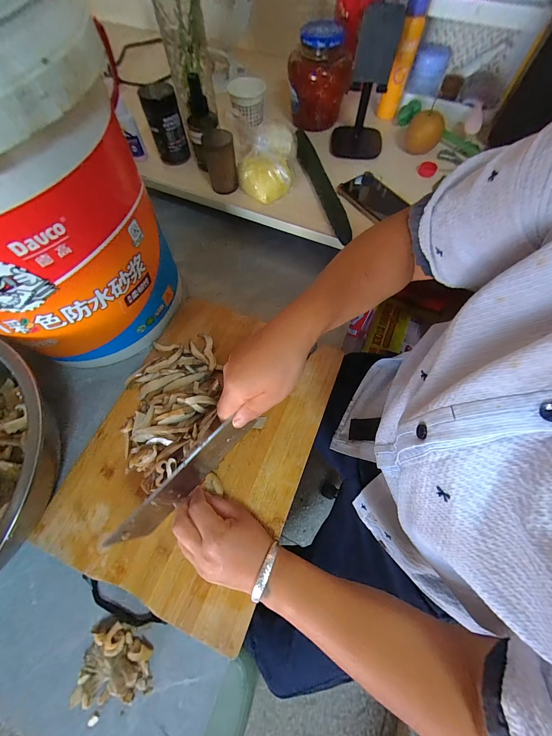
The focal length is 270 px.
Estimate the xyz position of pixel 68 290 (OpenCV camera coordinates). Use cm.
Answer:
(-23.0, -8.6, 29.6)

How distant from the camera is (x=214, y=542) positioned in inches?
10.42

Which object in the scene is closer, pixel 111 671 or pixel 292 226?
pixel 111 671

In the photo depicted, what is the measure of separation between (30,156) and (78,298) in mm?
140

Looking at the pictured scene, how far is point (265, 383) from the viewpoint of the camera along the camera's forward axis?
0.24m

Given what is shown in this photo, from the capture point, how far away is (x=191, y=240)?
1.844 ft

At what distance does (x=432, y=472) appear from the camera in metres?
0.20

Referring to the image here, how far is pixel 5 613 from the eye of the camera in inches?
12.51

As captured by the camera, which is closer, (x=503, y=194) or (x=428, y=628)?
(x=503, y=194)

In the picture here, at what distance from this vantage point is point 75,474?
359 mm

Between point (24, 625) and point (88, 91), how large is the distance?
0.55m

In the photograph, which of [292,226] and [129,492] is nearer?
[129,492]

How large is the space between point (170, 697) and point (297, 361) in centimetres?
38.6

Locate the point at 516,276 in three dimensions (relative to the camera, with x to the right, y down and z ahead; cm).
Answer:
(15.4, -5.9, 17.2)

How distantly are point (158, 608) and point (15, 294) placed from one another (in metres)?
0.37

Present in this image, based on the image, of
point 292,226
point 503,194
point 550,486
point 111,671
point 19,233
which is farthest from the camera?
point 292,226

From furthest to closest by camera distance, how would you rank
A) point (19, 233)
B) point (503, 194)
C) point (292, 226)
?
point (292, 226)
point (19, 233)
point (503, 194)

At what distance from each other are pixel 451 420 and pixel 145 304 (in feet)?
1.31

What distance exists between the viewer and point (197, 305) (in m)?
0.47

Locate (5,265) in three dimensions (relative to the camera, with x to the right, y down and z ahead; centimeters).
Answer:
(-24.6, -9.4, 24.5)

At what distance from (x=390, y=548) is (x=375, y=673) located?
0.13 m

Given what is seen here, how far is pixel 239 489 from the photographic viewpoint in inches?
13.81

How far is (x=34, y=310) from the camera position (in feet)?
0.97
